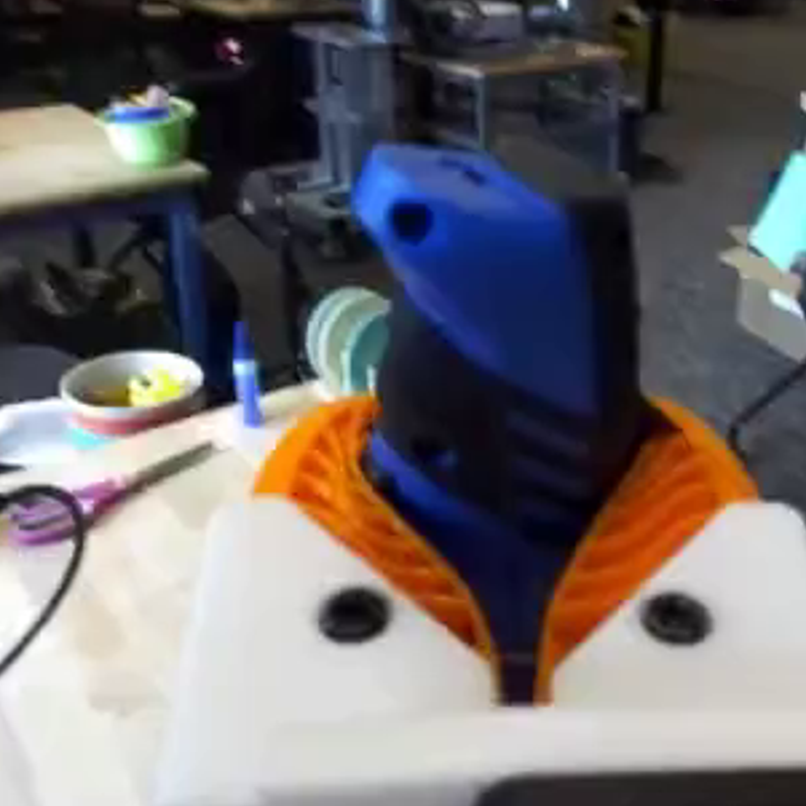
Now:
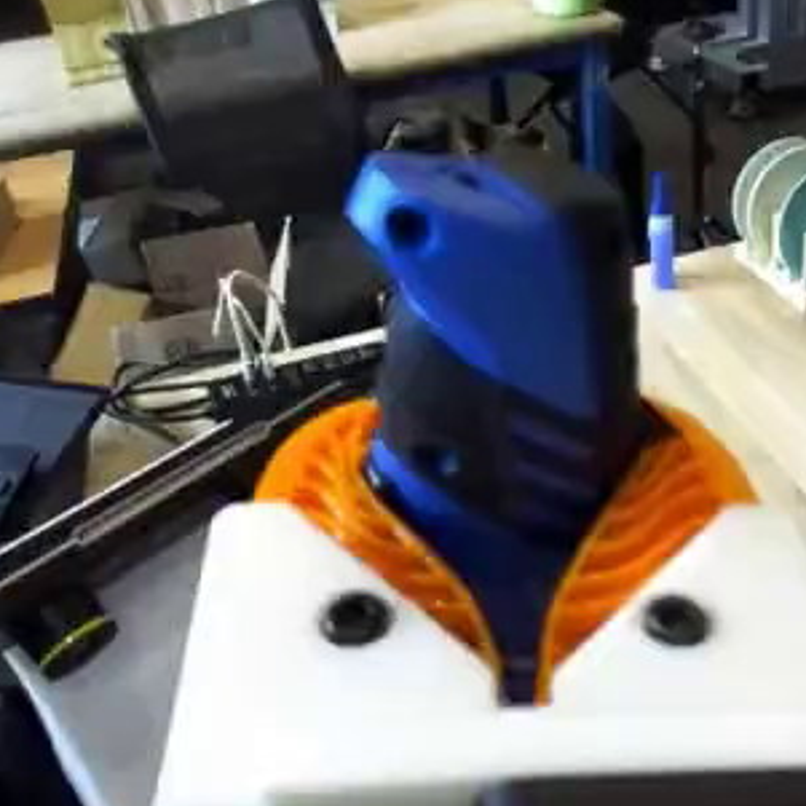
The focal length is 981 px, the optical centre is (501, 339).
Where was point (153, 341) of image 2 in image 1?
out of view
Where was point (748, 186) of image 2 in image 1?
[320, 330]
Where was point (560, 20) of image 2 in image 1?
[145, 169]
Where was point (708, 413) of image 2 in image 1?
hidden
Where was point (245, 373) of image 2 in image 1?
out of view
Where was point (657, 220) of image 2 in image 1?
[241, 365]
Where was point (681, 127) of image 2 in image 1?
[273, 270]
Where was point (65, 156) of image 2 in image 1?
out of view
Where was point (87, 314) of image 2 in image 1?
out of view
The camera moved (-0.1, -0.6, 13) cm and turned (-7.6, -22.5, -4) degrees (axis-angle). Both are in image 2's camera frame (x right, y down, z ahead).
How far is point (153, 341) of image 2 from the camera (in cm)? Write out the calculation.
Match in image 1: out of view, so can't triangulate
Estimated depth: about 110.0 cm
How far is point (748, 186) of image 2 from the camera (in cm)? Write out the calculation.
Match in image 1: (320, 330)
Lens distortion: small
Corrected for the turn = (320, 330) rotated by (7.6, 22.5, 4) degrees = (717, 198)
Shift in x = 717 - 748 = -31 px
Pixels from centre = 717 - 501 = 216 px
Depth = (focal length * move right - pixels from centre * move ahead) / shift = (981 * (-0.1) - 216 * 13) / (-31) = (-98.1 - 2808) / (-31) = -2906.1 / (-31) = 93.7 cm
